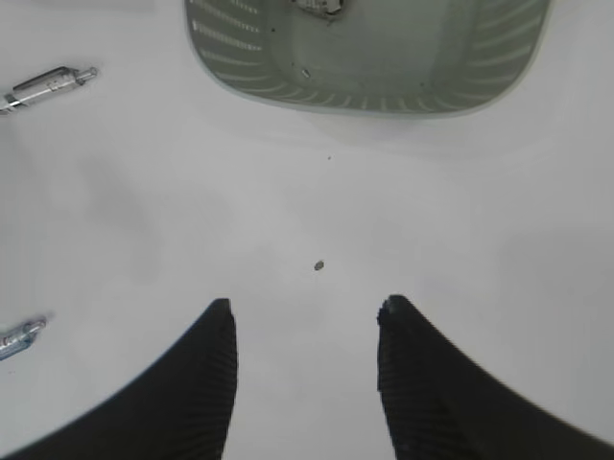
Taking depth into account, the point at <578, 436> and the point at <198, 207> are 28cm apart.
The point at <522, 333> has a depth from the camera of 30cm.
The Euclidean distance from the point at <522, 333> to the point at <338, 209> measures 14cm.
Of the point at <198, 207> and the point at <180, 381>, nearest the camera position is the point at <180, 381>.
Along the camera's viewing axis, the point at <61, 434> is 7cm out.
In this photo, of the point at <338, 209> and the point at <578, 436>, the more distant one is the point at <338, 209>.
